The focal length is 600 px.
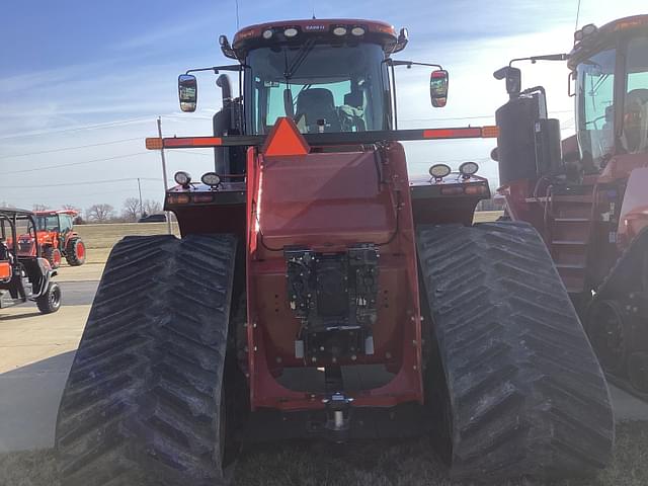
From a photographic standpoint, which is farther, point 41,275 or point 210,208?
point 41,275

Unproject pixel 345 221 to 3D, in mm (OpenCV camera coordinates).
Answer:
(113, -113, 3098)

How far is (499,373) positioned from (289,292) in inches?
40.5

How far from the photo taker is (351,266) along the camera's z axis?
2.77 metres

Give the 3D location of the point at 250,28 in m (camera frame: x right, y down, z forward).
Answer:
(-0.59, -1.71, 4.76)

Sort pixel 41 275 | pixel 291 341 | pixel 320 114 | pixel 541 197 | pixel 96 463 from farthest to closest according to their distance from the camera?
pixel 41 275 → pixel 541 197 → pixel 320 114 → pixel 291 341 → pixel 96 463

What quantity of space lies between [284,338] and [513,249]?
131 cm

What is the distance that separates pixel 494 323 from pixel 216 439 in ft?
4.58

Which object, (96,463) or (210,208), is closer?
(96,463)

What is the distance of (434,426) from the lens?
3.15 metres

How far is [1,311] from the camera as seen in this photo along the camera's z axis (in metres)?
11.8

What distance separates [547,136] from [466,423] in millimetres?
5083

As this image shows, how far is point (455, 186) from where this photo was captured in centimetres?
335

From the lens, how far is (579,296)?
5945mm

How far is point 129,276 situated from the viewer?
10.6 ft

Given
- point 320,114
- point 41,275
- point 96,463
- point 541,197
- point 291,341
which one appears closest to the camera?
point 96,463

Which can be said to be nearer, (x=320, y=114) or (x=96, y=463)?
(x=96, y=463)

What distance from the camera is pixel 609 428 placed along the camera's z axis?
269 cm

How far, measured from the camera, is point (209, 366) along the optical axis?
2.82 meters

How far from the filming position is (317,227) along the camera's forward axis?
308 centimetres

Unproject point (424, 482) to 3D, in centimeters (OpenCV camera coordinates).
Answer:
(53, 126, 315)

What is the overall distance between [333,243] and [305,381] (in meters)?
1.67

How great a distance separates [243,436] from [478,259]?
1575 mm
